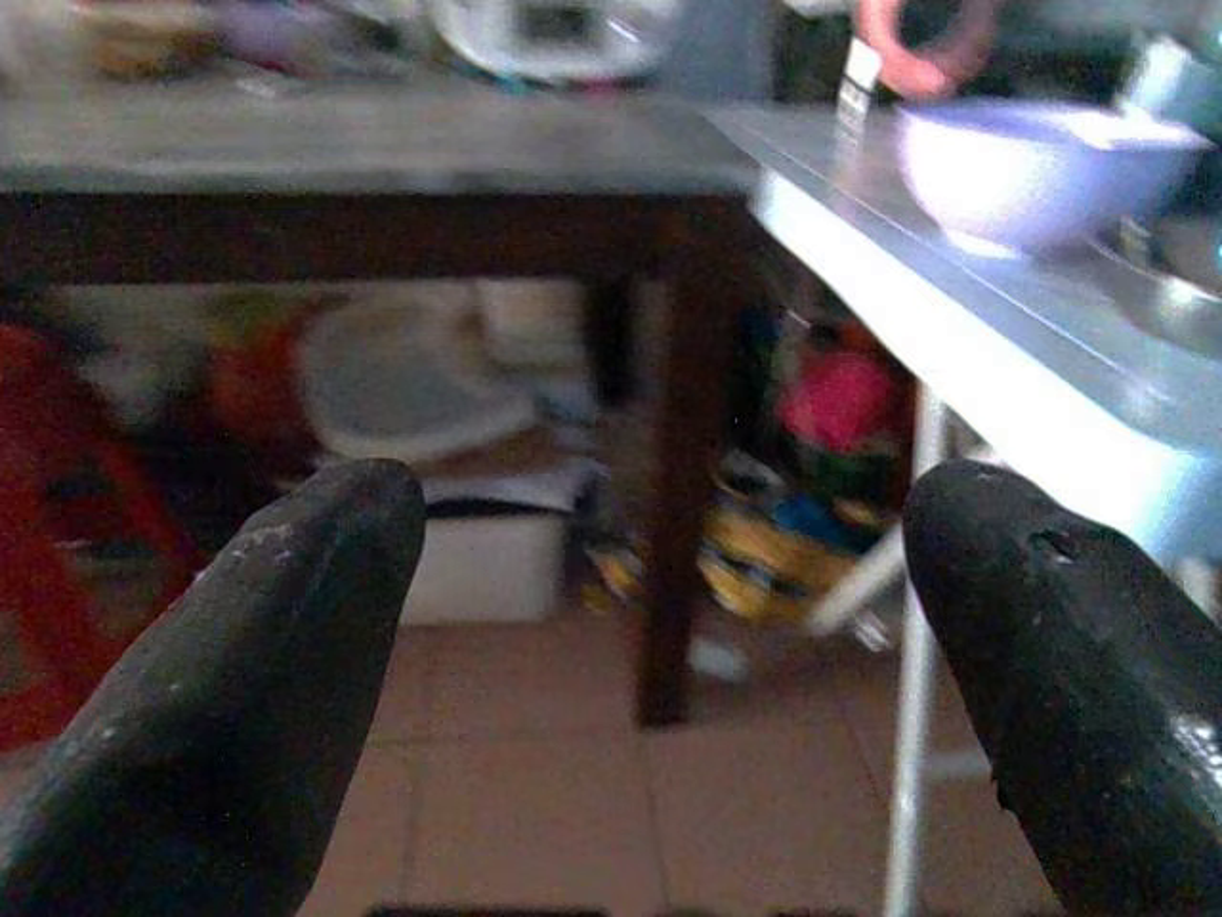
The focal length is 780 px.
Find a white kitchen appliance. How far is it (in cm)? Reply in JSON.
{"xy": [524, 39], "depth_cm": 83.1}
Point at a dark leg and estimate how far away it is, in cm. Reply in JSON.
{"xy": [701, 266], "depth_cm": 61.4}
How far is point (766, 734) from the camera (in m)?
0.957
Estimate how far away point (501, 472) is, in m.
0.968
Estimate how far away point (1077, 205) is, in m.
0.359
